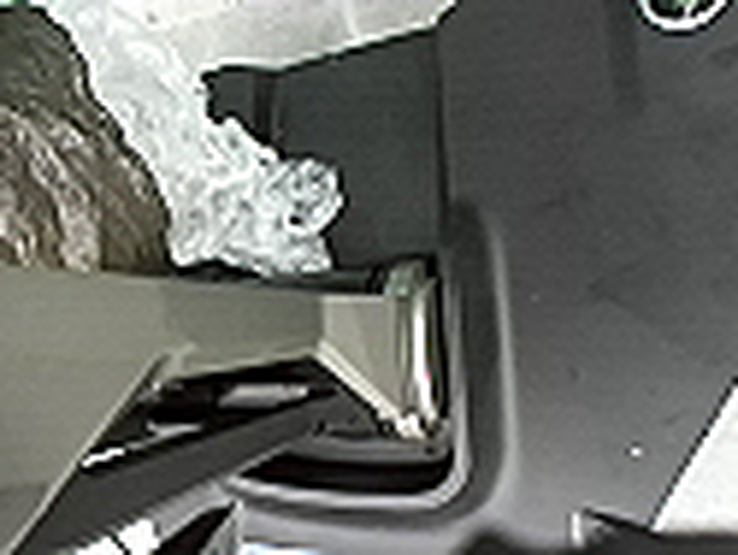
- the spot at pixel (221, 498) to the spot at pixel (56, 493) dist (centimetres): 37
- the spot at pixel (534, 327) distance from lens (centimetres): 37
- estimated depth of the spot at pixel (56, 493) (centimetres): 12
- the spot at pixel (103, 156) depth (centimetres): 29
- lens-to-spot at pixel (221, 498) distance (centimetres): 46
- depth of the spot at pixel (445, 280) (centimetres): 38
